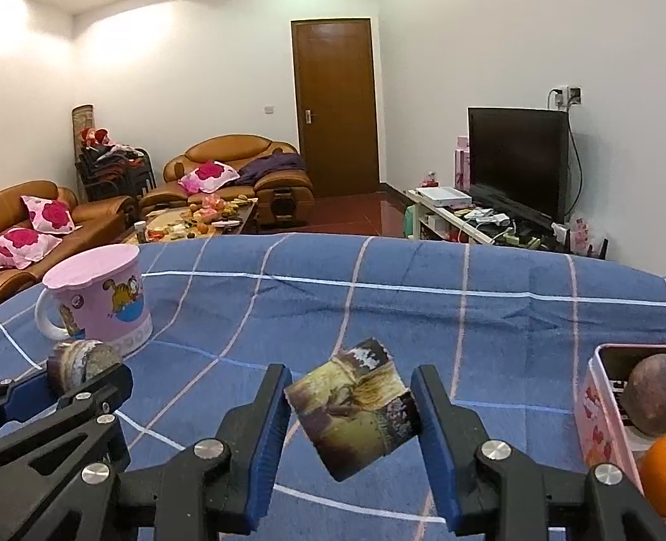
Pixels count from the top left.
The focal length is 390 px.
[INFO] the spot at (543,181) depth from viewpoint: 54.6 inches.
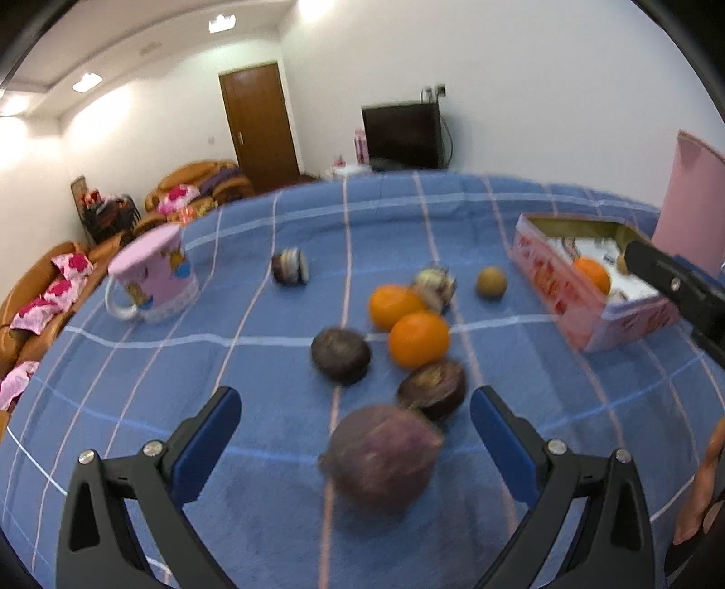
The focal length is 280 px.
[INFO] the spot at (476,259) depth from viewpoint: 10.5 inches.
